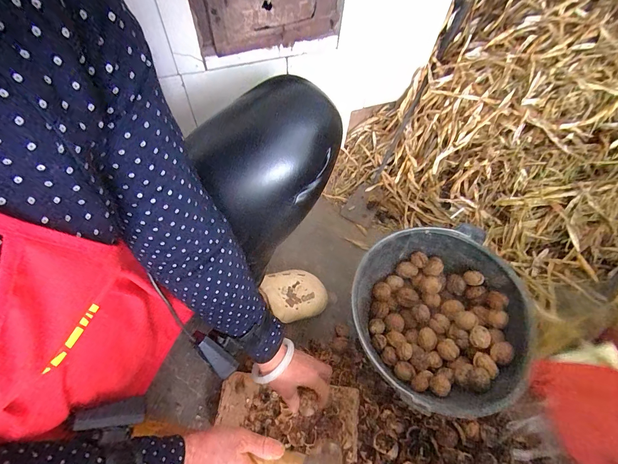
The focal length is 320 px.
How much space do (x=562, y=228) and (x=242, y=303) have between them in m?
0.706

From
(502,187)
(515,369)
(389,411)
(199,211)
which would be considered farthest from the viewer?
(502,187)

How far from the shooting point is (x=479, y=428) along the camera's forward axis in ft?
1.825

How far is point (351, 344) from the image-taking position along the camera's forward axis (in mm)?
650

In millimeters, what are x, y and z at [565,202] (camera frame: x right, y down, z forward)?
(545, -62, 671)

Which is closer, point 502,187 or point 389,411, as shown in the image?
point 389,411

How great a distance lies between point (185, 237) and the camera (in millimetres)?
308

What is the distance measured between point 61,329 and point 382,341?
0.529 metres

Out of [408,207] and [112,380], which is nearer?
[112,380]

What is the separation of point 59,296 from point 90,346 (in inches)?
6.46

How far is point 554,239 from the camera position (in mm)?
702

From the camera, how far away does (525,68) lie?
2.185 feet

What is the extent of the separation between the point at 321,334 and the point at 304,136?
1.426 feet

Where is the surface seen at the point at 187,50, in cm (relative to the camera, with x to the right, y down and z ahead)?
(-21.3, -31.9, 55.5)

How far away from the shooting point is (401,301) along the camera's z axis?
2.104ft

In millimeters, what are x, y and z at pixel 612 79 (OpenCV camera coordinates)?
(564, -284, 588)

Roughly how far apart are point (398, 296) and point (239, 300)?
1.230 ft

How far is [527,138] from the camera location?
0.667 meters

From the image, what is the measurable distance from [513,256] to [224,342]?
64.6 cm

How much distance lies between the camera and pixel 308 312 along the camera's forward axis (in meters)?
0.653

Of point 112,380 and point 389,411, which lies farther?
point 389,411

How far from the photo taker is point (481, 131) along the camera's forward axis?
711mm

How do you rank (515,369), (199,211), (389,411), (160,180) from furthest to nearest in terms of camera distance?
(389,411), (515,369), (199,211), (160,180)
